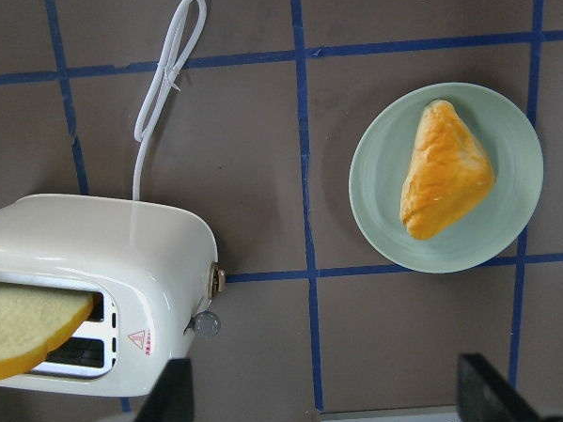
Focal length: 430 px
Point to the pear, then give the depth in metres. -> There isn't a pear in this view.
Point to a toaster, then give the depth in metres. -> (109, 255), 0.351 m
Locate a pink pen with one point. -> I can't find the pink pen in this picture.
